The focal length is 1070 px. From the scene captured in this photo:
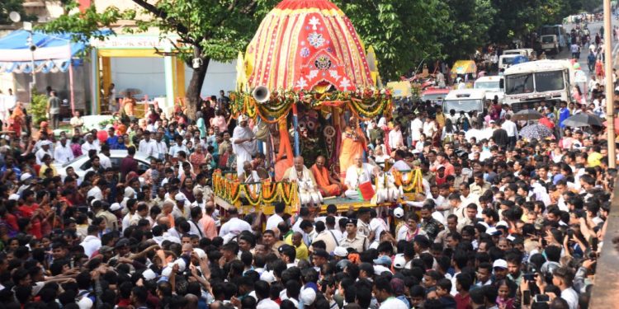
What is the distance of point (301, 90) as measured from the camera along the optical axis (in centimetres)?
1880

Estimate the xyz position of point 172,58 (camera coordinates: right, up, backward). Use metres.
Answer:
(-4.45, 3.13, -34.75)

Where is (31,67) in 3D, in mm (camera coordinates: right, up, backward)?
(-8090, 2524, -31266)

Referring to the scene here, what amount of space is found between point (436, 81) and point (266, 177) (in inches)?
1066

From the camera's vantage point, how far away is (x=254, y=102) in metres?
18.8

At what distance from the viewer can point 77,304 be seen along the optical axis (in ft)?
34.0

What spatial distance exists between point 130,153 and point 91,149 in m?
1.46

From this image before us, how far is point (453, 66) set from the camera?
4734cm

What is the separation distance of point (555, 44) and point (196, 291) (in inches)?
2095

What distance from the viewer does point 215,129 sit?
25469 millimetres

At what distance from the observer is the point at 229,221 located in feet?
50.4

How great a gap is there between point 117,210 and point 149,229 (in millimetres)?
2008

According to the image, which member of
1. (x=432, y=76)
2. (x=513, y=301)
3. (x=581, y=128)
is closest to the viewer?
(x=513, y=301)

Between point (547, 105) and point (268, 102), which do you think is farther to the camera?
point (547, 105)

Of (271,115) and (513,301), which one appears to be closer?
(513,301)

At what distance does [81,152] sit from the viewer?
75.2ft

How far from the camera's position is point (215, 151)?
80.8 feet

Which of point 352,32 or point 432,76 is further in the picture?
point 432,76

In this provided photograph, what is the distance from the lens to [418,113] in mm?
28562

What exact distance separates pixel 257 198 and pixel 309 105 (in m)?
2.19

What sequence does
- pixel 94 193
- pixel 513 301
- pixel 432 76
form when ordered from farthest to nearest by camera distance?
pixel 432 76 > pixel 94 193 > pixel 513 301

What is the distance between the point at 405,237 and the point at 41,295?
5386 mm

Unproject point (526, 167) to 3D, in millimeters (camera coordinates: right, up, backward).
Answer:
(3698, -225, -18250)
